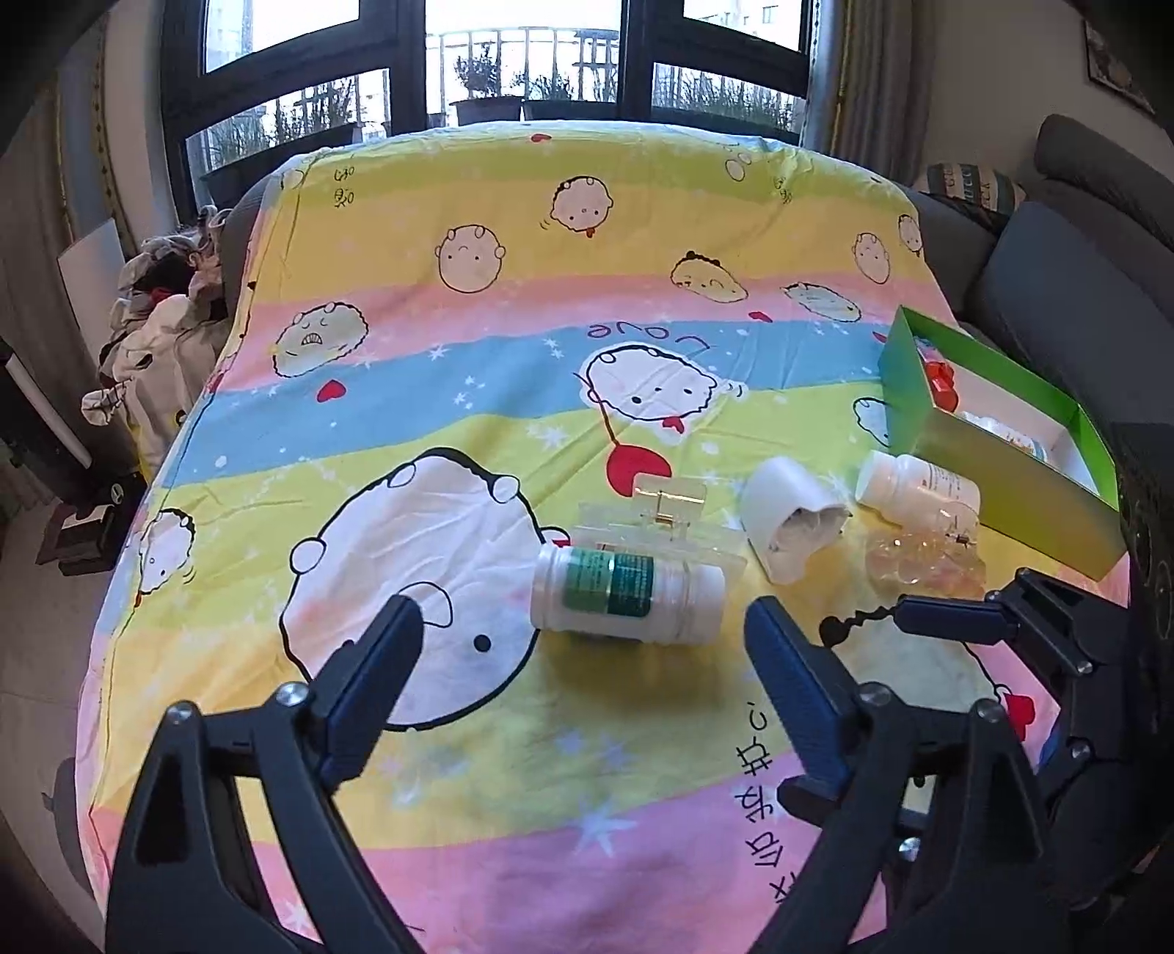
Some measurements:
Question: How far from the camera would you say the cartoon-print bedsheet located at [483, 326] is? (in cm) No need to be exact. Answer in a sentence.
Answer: The camera is separated from the cartoon-print bedsheet located at [483, 326] by 39cm.

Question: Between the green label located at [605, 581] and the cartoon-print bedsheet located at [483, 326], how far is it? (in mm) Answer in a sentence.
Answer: As the crow flies, the cartoon-print bedsheet located at [483, 326] to the green label located at [605, 581] is 300mm.

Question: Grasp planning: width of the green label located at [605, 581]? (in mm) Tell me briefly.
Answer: Width-wise, the green label located at [605, 581] comes in at 35mm.

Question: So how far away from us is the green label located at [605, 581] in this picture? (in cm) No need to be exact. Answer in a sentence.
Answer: In camera coordinates, the green label located at [605, 581] has a depth of 18cm.

